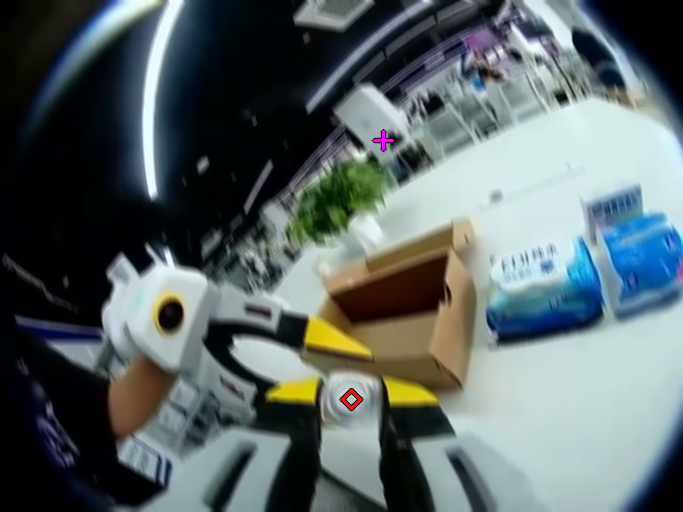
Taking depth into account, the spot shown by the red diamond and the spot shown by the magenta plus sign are 5.7m apart.
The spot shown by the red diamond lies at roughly 0.1m from the camera.
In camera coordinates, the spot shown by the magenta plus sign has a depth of 4.7m.
